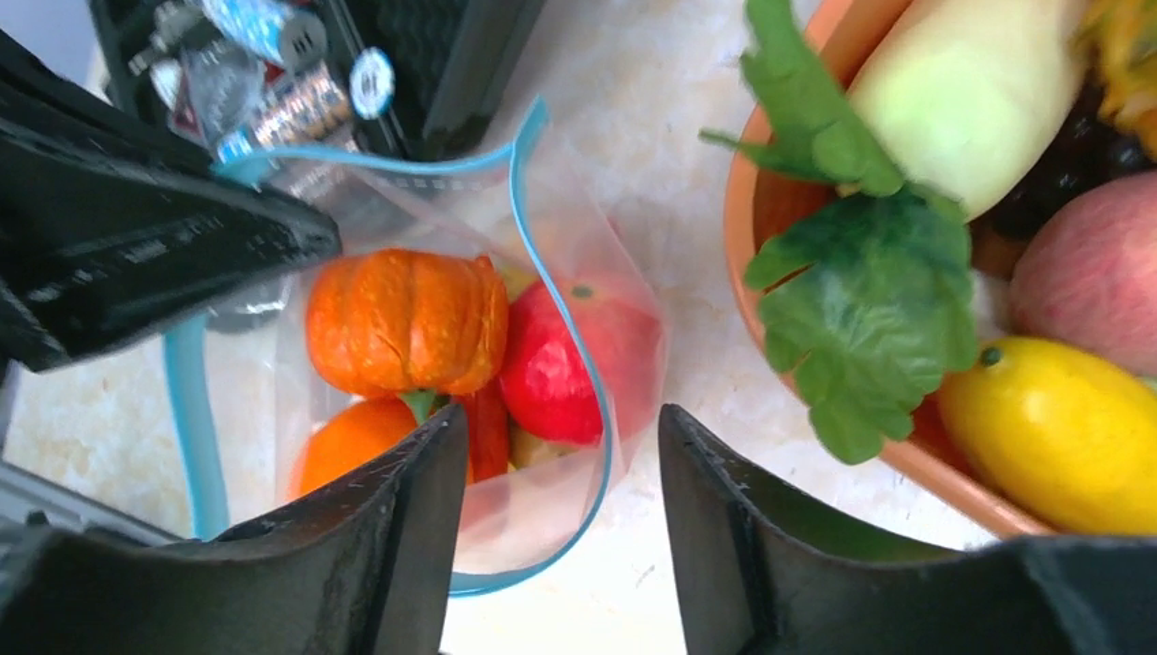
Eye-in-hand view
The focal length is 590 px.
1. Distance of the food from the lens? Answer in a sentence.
From the lens, the food is about 201 millimetres away.
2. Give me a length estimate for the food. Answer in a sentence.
The estimate for the length of the food is 71 millimetres.
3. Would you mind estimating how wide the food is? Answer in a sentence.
The estimated width of the food is 50 millimetres.
